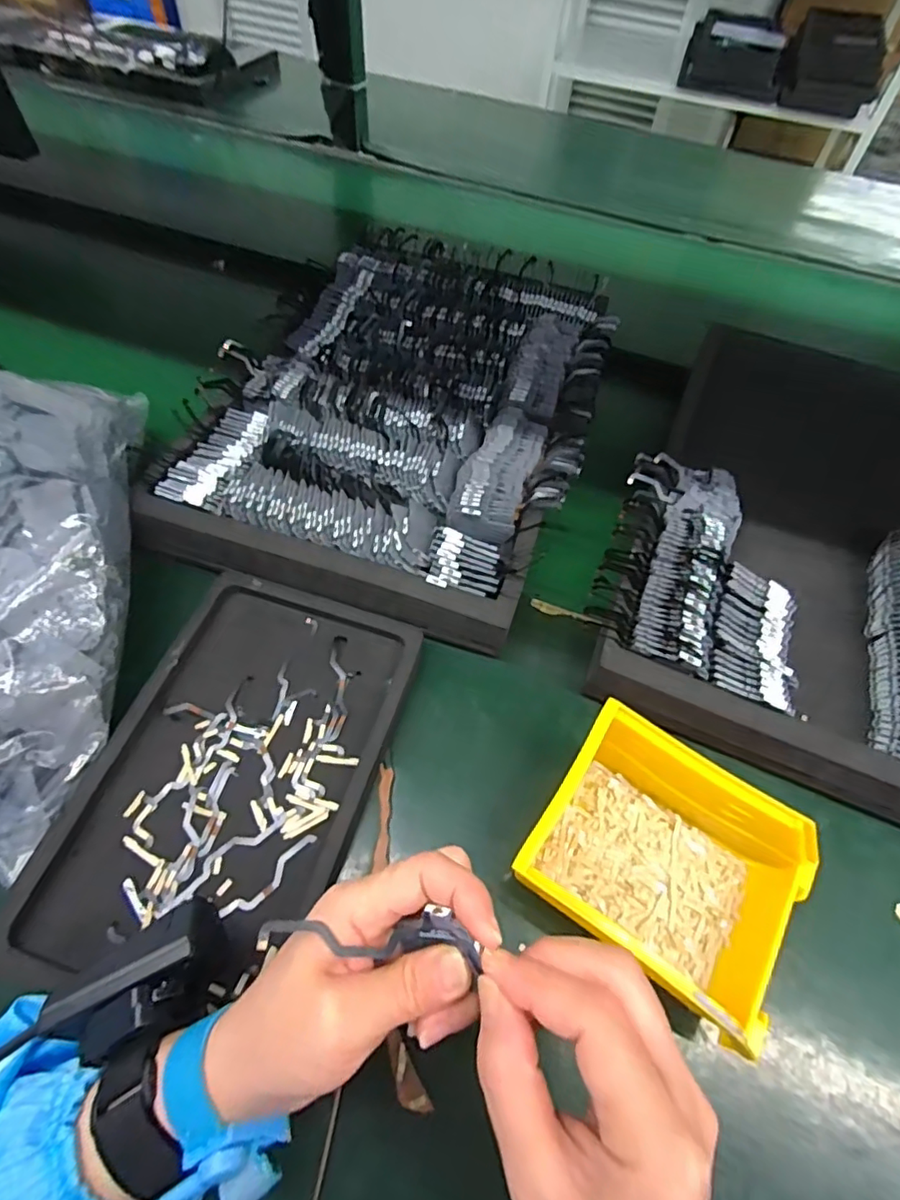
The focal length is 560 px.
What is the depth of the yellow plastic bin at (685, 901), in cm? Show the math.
Edges: (511, 866), (767, 1024)
Real size ≈ 16.3 cm
Size in the image = sqrt((767 - 511)^2 + (1024 - 866)^2) = 301 px
Distance = focal length * real size / size in the image = 560 * 16.3 / 301 = 30.3 cm
